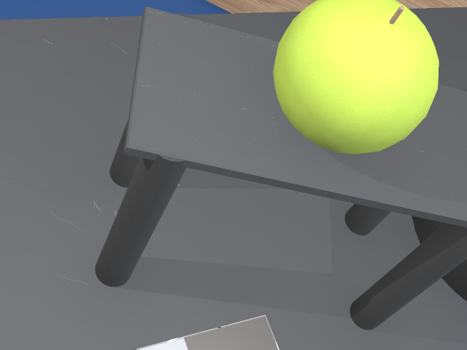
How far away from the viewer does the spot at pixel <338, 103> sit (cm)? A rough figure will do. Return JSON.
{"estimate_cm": 36}
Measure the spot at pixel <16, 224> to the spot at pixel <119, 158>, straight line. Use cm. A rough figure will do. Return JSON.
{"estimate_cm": 8}
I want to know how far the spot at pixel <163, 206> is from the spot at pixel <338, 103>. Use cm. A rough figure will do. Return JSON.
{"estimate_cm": 12}
